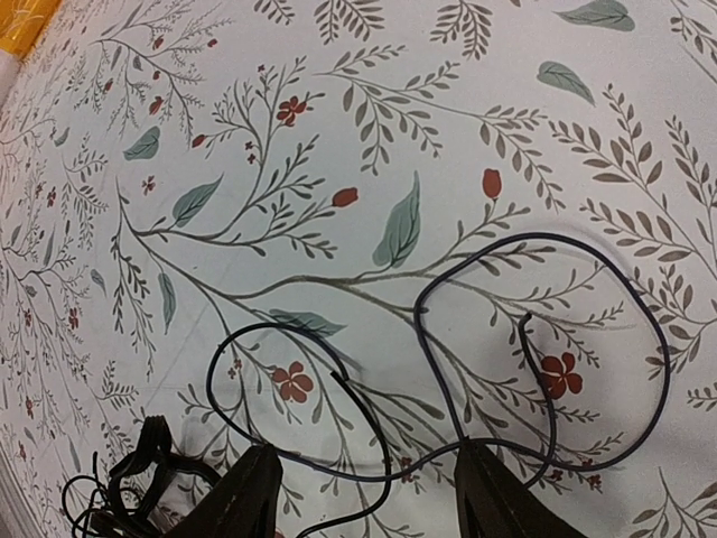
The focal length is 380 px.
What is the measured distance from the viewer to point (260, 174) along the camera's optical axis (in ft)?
0.481

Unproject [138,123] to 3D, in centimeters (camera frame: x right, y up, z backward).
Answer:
(-12.8, 8.2, -18.4)

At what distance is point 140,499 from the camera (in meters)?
0.151

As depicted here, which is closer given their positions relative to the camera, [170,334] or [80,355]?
[170,334]

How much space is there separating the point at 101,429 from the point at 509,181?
0.238m

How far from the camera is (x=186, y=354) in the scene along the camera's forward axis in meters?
0.150

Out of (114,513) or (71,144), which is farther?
(71,144)

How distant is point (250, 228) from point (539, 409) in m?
0.122

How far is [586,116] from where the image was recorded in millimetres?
105

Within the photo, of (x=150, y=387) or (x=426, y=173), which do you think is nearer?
(x=426, y=173)

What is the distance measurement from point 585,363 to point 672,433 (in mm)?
42

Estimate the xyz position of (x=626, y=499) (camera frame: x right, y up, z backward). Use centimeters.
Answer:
(8.6, -7.5, -8.7)

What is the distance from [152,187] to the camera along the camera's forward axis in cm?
17.1

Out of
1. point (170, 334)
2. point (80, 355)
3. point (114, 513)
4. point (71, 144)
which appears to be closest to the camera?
point (114, 513)

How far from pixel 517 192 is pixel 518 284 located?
0.029 meters

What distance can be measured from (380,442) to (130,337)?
133 millimetres

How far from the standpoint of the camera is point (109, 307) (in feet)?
0.573

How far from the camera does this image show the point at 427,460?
11.2 cm

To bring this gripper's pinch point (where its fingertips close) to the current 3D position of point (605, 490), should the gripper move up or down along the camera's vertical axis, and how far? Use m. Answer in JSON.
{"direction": "down", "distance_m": 0.019}

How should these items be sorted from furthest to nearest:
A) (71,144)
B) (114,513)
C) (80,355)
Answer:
(71,144) → (80,355) → (114,513)

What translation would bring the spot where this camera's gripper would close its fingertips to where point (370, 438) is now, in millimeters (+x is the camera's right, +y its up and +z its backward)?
(2, -5, -26)

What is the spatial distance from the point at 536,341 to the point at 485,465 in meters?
0.044

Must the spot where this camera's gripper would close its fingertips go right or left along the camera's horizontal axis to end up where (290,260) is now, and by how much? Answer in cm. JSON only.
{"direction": "left", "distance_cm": 2.7}

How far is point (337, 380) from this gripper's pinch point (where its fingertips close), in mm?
36

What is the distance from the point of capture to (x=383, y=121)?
0.428ft

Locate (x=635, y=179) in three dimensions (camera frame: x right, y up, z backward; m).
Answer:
(0.088, 0.028, -0.098)

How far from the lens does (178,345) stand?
0.153m
